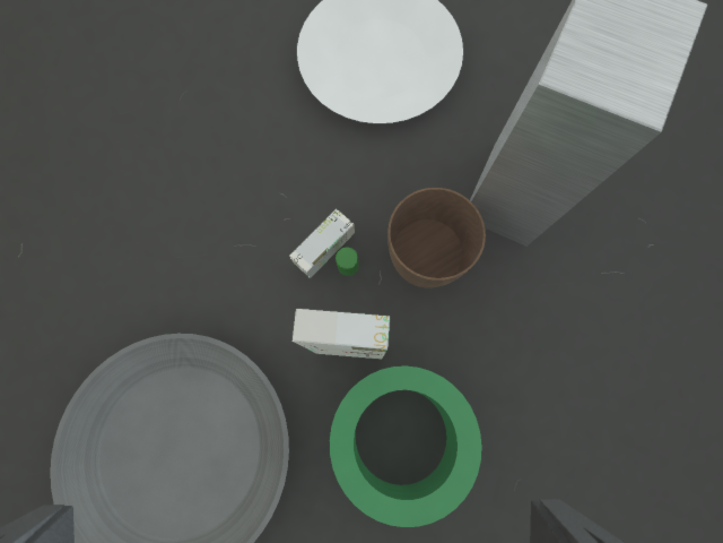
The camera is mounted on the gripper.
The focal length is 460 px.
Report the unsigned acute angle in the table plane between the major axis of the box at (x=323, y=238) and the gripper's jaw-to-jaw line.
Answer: About 47°.
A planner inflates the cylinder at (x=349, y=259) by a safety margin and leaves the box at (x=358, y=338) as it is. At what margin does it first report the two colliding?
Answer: About 0.052m.
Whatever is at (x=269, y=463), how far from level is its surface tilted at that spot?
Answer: About 38°.
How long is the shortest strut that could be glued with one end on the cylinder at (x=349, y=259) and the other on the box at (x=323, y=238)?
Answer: About 0.007m.
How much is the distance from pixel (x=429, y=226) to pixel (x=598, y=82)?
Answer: About 0.204m.
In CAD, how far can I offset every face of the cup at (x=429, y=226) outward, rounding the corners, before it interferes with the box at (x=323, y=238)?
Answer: About 0.033m.
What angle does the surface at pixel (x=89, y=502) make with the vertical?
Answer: About 52°.
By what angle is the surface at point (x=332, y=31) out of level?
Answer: About 24°.
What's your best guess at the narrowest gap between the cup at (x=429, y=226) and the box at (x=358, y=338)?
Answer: About 0.048m.
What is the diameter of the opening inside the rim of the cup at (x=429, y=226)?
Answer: About 0.073m.
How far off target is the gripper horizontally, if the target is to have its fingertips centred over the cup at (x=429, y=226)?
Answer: About 0.158m.
